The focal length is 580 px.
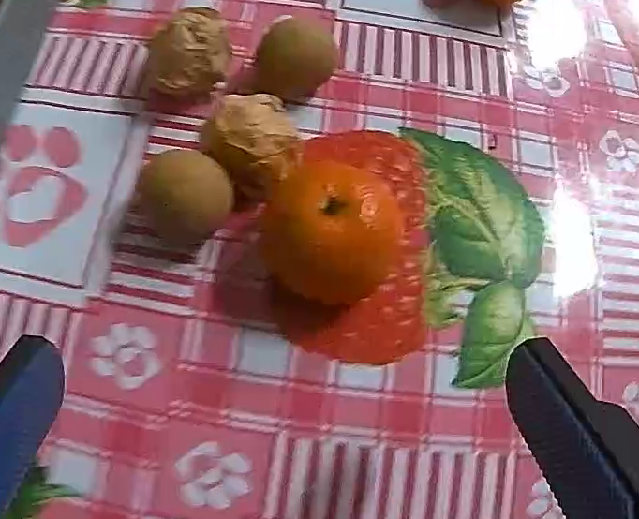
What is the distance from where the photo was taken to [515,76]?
0.199m

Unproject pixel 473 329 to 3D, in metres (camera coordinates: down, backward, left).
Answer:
(0.021, -0.164, -0.045)

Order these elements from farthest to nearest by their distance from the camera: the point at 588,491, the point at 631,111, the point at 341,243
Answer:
the point at 631,111 → the point at 341,243 → the point at 588,491

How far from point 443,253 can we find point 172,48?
0.103 meters

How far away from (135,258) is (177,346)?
2.9 centimetres

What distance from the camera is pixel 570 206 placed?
7.15 inches

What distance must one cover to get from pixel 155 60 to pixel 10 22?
0.168 ft

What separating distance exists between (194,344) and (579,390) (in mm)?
101

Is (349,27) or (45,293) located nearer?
(45,293)

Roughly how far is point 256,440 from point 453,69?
0.141 meters

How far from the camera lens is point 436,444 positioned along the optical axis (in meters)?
0.152

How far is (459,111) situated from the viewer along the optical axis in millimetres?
191

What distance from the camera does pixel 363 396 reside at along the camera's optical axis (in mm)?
155

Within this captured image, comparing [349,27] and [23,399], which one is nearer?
[23,399]

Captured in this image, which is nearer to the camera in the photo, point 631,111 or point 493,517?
point 493,517

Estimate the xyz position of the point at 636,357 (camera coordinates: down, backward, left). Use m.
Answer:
(0.034, -0.165, -0.102)

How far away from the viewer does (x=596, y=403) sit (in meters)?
0.090

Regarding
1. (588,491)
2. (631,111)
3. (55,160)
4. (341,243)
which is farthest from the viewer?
(631,111)

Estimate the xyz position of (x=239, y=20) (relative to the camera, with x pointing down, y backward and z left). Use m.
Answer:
(-0.087, -0.197, 0.029)

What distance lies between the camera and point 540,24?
8.27 inches

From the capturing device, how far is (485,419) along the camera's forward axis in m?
0.156

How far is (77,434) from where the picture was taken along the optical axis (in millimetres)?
144
